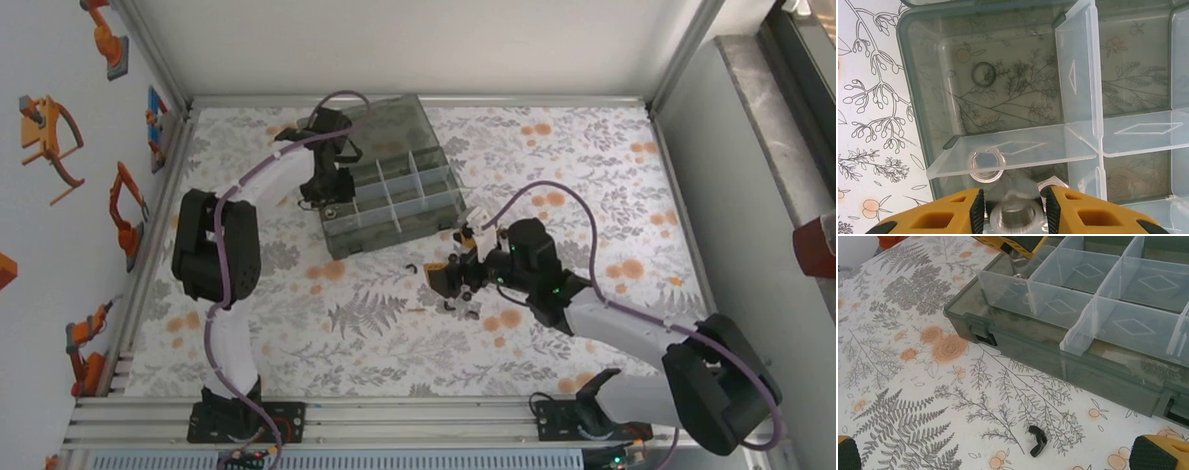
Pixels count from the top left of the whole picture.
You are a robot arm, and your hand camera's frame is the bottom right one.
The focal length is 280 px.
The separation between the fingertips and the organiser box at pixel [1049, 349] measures 155 mm.
